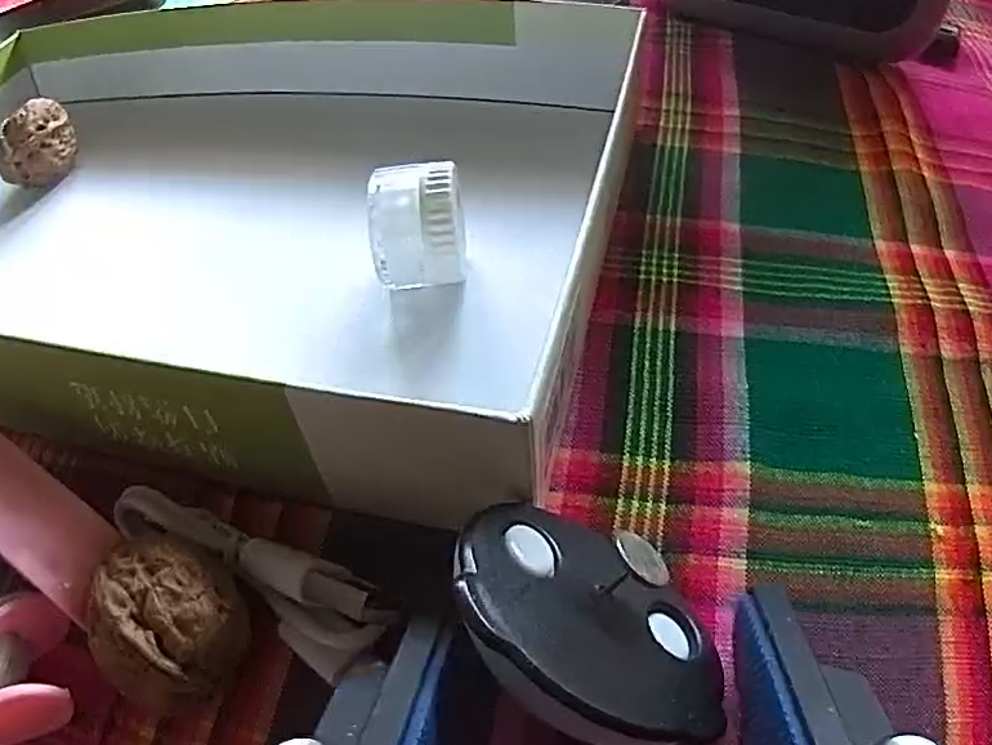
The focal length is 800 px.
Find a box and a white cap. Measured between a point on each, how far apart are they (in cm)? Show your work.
Box: at (190, 306), depth ≈ 17.1 cm
White cap: at (411, 201), depth ≈ 15.6 cm
Gap in the image plane ≈ 6.2 cm
Depth gap = 17.1 − 15.6 = 1.5 cm
Total distance = √(gap in the image plane² + depth gap²) = √(6.2² + 1.5²) = 6.4 cm
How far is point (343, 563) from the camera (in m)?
0.132
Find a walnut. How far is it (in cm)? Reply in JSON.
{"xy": [39, 143], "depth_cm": 19.0}
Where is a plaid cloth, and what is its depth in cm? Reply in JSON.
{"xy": [977, 358], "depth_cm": 17.1}
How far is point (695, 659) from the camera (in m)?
0.108
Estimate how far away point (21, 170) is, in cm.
19.1
